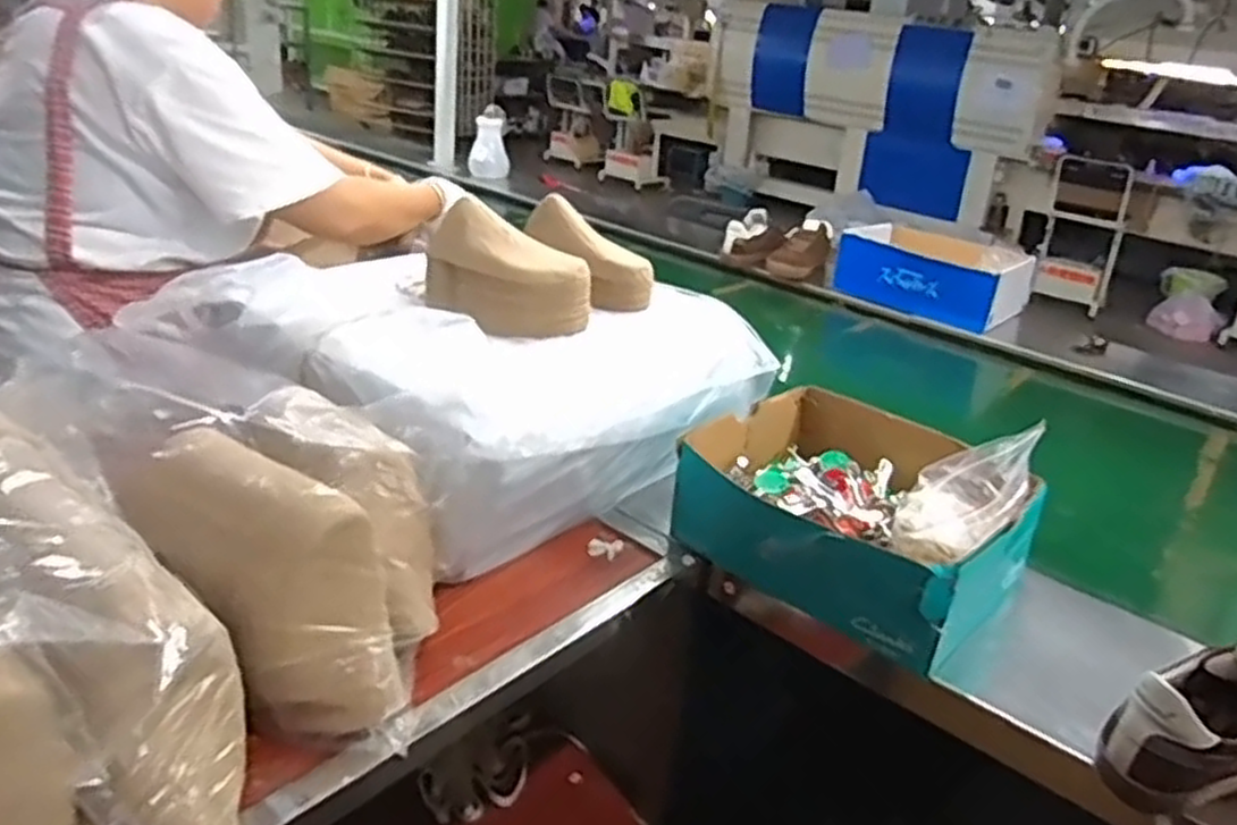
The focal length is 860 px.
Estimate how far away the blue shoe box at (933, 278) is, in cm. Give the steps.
Edge pixels: (836, 251), (1028, 299)
True span ≈ 41.2 cm
Span in the image = sqrt((1028 - 836)^2 + (299 - 251)^2) = 198 px
Depth = focal length * true span / span in the image = 860 * 41.2 / 198 = 178.9 cm
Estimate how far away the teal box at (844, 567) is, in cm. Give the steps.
Edge pixels: (686, 436), (1009, 596)
True span ≈ 35.5 cm
Span in the image = sqrt((1009 - 686)^2 + (596 - 436)^2) = 360 px
Depth = focal length * true span / span in the image = 860 * 35.5 / 360 = 84.8 cm
